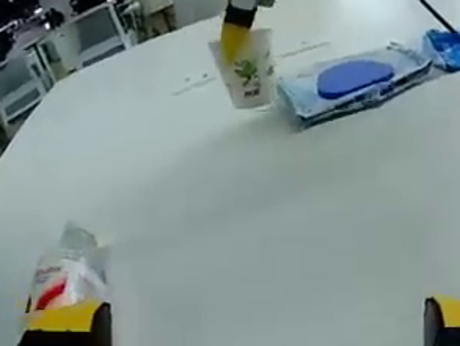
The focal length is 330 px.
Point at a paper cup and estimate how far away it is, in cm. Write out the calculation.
Pixel: (248, 79)
Edges: (221, 78), (272, 64)
Size in pixels = √((272 − 221)² + (78 − 64)²) = 53 px
Actual size ≈ 5.7 cm
Depth = focal length × actual size ÷ size in pixels = 330 × 5.7 ÷ 53 = 35.5 cm
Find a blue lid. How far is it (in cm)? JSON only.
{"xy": [343, 79], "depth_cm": 40.8}
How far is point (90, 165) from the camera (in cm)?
42.0
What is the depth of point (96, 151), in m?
0.450
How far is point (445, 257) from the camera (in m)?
0.199
